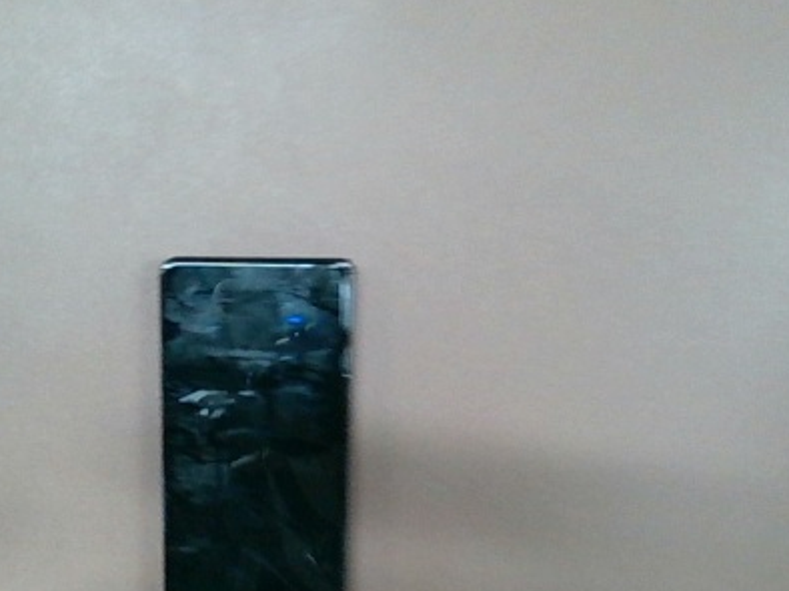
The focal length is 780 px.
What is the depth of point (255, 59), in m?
0.280
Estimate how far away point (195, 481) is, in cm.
29.2
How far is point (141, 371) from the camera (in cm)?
29.8
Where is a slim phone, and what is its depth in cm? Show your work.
Location: (255, 343)
Endpoints: (165, 458), (347, 458)
Size in pixels = 347 - 165 = 182 px
Physical size ≈ 6.8 cm
Distance = focal length * physical size / size in pixels = 780 * 6.8 / 182 = 29.1 cm
